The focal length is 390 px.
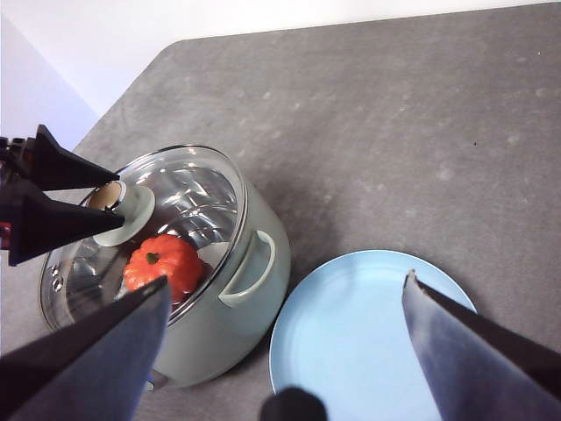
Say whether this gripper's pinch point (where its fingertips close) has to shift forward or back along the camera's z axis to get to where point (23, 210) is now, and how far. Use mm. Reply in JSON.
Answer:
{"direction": "forward", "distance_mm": 144}

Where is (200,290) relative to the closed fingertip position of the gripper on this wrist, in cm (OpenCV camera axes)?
(-7.3, 4.3, 19.9)

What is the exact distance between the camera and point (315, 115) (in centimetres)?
62.6

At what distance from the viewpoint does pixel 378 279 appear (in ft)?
1.37

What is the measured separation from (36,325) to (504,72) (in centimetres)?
74.7

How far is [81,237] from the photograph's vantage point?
32.4 cm

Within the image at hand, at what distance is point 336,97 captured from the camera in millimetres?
632

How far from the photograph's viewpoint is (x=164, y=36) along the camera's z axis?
1016 mm

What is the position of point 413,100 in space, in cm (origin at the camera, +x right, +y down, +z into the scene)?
(17.8, -15.5, 56.2)

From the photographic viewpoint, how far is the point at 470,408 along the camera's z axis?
0.09 metres

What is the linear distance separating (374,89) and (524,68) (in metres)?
0.20

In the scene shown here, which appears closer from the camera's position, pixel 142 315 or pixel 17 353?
pixel 17 353

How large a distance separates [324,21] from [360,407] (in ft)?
2.25

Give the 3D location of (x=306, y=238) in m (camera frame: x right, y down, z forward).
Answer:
(0.023, 0.036, 0.492)

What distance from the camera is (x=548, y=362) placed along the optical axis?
79 millimetres

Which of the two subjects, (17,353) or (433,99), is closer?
(17,353)

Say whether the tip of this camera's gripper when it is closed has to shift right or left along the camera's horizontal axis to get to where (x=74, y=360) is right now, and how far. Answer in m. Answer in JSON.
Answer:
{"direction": "left", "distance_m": 0.042}

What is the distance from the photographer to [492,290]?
0.38 meters

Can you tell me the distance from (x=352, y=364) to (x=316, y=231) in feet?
0.55

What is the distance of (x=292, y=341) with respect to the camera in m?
0.41

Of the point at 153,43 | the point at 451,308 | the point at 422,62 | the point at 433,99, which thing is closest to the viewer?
the point at 451,308

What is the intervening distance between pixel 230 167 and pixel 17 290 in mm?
478

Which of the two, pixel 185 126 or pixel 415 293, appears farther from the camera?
pixel 185 126

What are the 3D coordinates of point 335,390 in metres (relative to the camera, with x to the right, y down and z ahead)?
(0.045, 0.171, 0.374)

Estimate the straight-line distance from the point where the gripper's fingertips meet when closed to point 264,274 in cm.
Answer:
20.3

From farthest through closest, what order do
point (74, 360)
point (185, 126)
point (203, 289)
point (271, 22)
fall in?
point (271, 22) > point (185, 126) > point (203, 289) > point (74, 360)

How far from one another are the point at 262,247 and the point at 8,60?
52.14 inches
